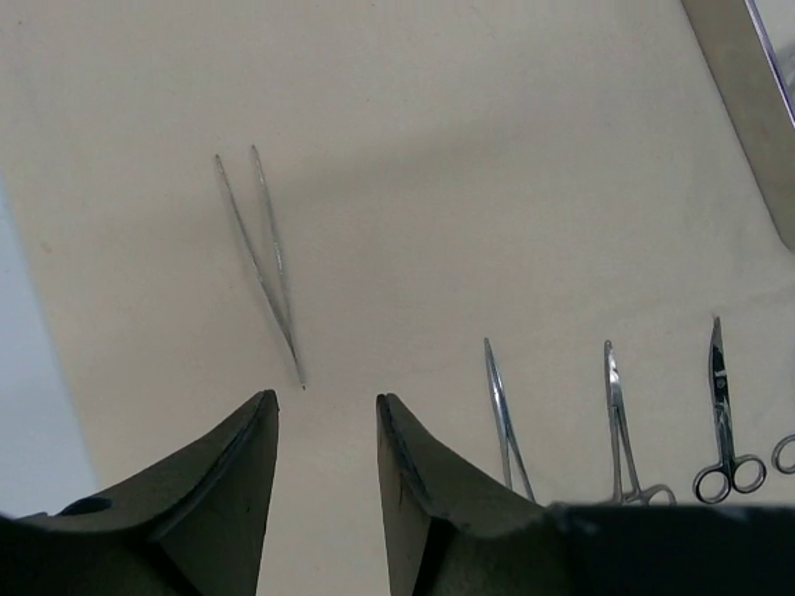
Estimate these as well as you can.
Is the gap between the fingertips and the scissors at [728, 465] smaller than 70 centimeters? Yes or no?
yes
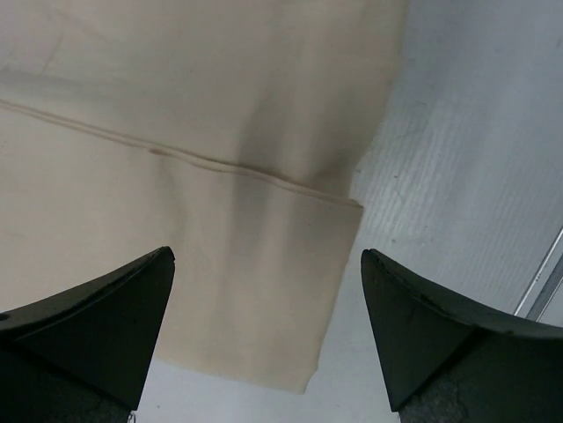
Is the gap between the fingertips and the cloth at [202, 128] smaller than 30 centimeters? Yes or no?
yes
